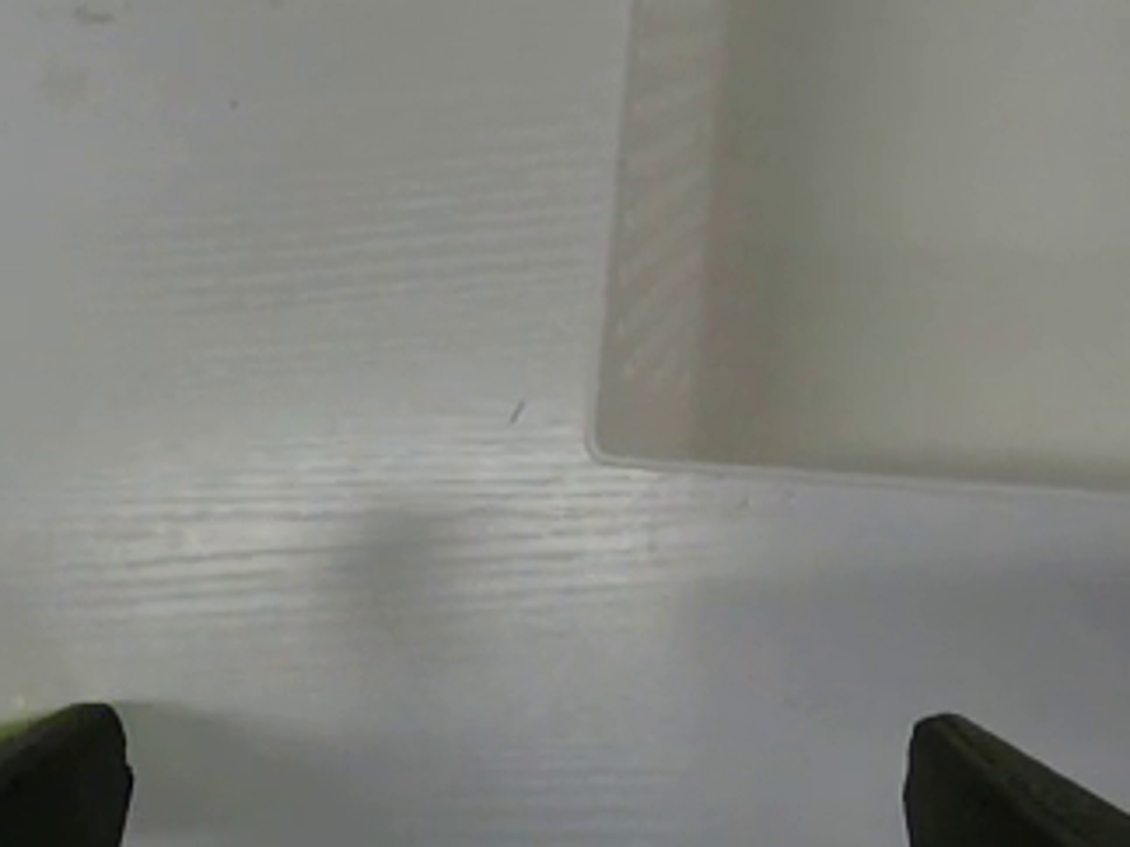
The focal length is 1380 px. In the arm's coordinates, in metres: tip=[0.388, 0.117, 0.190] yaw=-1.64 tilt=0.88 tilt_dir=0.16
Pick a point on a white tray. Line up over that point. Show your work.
White tray: pixel (624, 264)
Spot straight below the gripper: (744, 635)
Error right in the image ≈ -0.027 m
Error up in the image ≈ 0.085 m
Image right, in the arm's axes = (cos(yaw), sin(yaw)) = (cos(-1.64), sin(-1.64)) = (-0.069, -0.998)
Image up, in the arm's axes = (-sin(yaw), cos(yaw)) = (0.998, -0.069)
Move = error right × image right + error up × image up = -0.027 × (-0.069, -0.998) + 0.085 × (0.998, -0.069) = (0.087, 0.021) m
Goal = tip + move = (0.388, 0.117) + (0.087, 0.021) = (0.475, 0.138) m
Length of the move = √(0.087² + 0.021²) = 0.089 m
Lined up already (within 0.02 m)? 0.089 ≥ 0.02, so no
